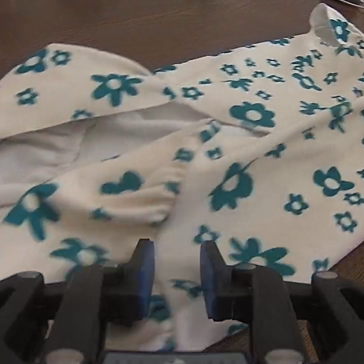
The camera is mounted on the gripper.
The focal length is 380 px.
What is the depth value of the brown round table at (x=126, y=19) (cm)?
39
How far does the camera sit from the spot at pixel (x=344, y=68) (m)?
0.31
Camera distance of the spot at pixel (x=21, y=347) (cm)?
7
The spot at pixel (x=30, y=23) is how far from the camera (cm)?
38
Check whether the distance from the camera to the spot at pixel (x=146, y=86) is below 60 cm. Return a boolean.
true
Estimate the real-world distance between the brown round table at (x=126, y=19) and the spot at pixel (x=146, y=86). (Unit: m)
0.20
